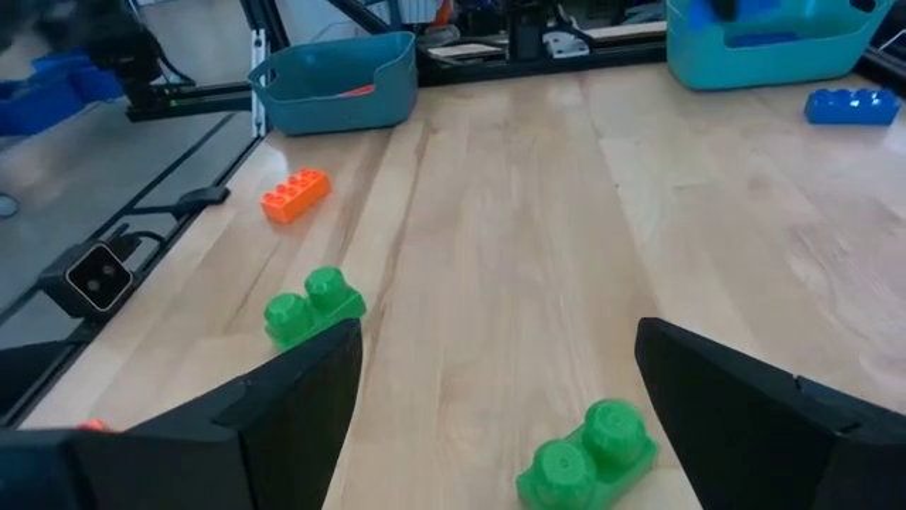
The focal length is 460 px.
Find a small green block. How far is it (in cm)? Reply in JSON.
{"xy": [300, 316], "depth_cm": 28.8}
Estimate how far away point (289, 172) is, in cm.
50.7
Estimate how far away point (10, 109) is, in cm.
255.8
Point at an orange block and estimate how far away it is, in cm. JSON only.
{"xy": [303, 190], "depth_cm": 43.2}
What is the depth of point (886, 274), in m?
0.285
